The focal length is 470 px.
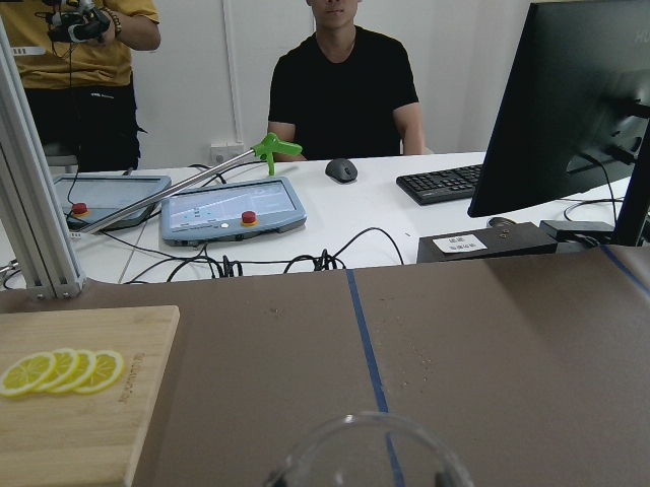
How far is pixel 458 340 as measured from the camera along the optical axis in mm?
566

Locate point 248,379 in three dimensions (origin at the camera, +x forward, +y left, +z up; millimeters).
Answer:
(516, 85, -152)

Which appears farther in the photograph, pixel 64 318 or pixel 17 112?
pixel 64 318

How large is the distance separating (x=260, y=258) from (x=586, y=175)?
1.976ft

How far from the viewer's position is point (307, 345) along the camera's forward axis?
0.561m

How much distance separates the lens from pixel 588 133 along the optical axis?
2.450 ft

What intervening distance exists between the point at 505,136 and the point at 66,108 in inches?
53.98

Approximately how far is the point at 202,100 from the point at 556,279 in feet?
6.945

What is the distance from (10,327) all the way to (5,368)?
2.91 inches

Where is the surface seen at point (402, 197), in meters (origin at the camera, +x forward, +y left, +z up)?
(1.128, -0.184, 0.107)

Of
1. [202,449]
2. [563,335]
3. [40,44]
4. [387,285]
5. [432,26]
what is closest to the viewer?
[202,449]

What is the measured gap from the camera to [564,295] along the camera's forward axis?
636mm

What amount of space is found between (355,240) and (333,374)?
0.462m

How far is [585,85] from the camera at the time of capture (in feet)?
2.225

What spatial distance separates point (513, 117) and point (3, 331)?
707 millimetres

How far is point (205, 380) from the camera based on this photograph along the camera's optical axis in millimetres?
514

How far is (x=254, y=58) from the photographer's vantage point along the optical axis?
2315mm

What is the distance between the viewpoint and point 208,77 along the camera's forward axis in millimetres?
2336

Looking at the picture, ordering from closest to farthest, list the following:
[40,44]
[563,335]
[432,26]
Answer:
1. [563,335]
2. [40,44]
3. [432,26]

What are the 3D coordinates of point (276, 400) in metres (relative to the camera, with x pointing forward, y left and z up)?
(0.493, 0.052, -0.166)

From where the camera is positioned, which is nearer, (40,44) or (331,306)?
(331,306)

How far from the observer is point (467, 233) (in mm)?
846

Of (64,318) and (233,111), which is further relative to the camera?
(233,111)
